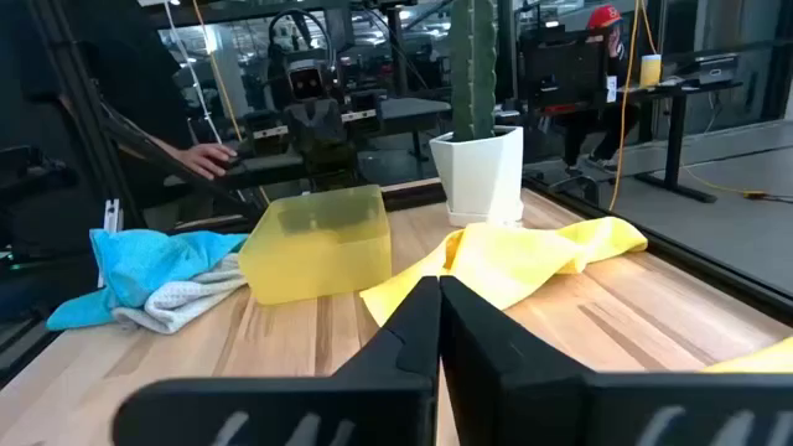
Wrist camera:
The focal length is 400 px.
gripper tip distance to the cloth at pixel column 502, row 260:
14.1 in
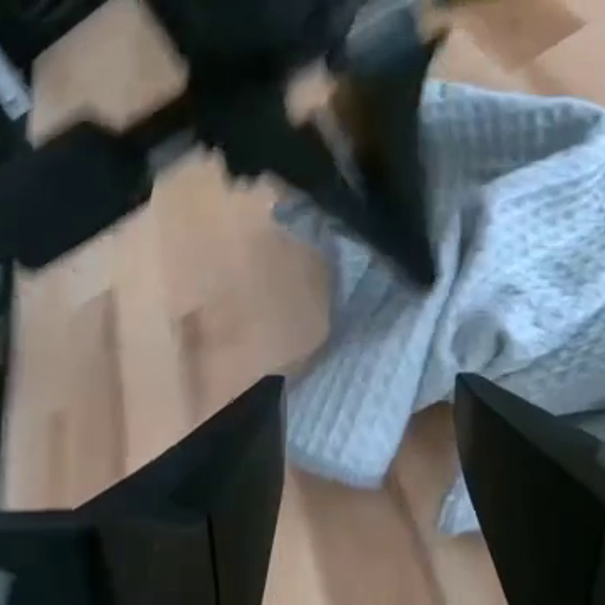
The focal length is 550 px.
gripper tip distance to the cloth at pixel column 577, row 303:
4.4 in
